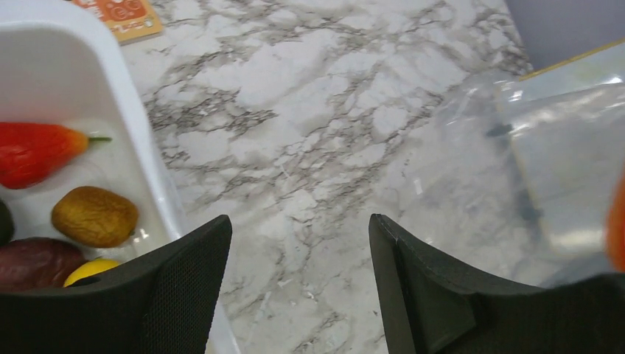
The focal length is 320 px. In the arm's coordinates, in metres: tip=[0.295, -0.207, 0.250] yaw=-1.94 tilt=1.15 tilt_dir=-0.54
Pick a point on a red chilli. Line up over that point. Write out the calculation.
Red chilli: at (37, 151)
Where the gripper would land: (233, 244)
Error right in the picture ≈ -0.176 m
Error up in the picture ≈ 0.073 m
Picture right, in the arm's axes = (cos(yaw), sin(yaw)) = (cos(-1.94), sin(-1.94)) = (-0.361, -0.933)
Picture up, in the arm's axes = (-sin(yaw), cos(yaw)) = (0.933, -0.361)
Move = error right * picture right + error up * picture up = -0.176 * (-0.361, -0.933) + 0.073 * (0.933, -0.361) = (0.132, 0.138) m
Target = tip + move = (0.295, -0.207) + (0.132, 0.138) = (0.427, -0.069) m
Distance to move = sqrt(0.132^2 + 0.138^2) = 0.191 m
Already lined up (within 0.02 m)? 0.191 >= 0.02, so no
